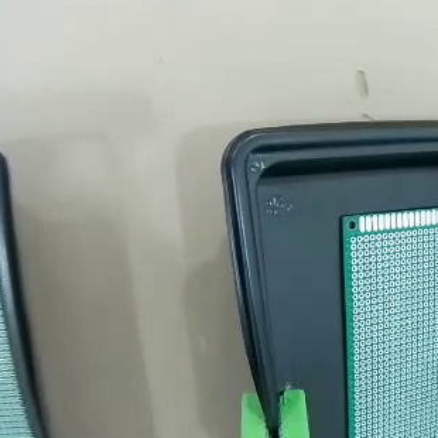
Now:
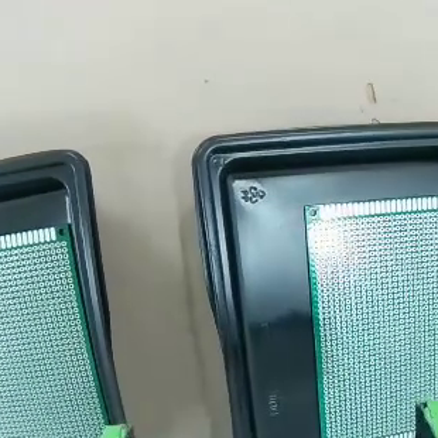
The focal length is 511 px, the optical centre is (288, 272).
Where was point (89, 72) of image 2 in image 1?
[23, 52]
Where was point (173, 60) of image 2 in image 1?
[119, 37]
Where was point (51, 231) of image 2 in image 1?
out of view
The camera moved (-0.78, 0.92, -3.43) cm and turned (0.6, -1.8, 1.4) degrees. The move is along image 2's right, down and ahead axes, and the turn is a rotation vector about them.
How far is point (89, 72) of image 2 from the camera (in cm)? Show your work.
Same point in image 1: (23, 52)
Lens distortion: too large to triangulate
Depth by eye ≈ 18.9 cm
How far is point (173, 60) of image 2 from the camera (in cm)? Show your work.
Same point in image 1: (119, 37)
Lens distortion: too large to triangulate
Depth by eye ≈ 19.5 cm
